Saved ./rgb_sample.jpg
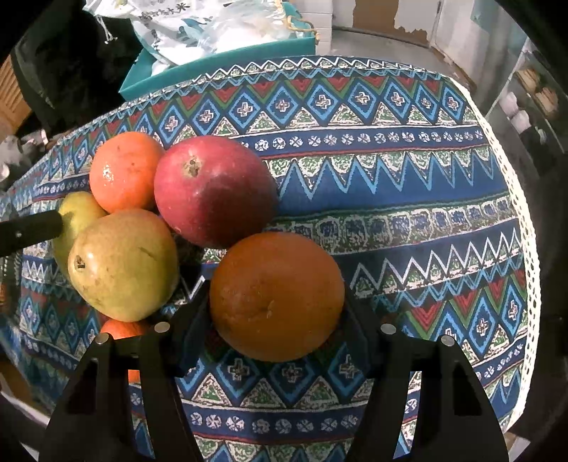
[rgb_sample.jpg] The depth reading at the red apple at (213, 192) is 10 centimeters.
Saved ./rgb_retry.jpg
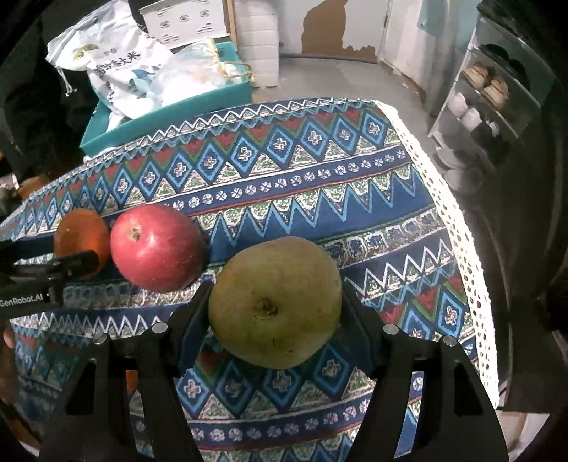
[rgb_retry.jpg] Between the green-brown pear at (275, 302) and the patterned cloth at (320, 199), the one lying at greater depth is the patterned cloth.
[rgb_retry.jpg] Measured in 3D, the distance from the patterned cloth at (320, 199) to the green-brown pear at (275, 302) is 13 centimeters.
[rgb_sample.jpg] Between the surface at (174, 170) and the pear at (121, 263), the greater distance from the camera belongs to the surface at (174, 170).
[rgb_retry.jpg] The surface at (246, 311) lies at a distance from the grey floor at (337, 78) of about 132 centimeters.
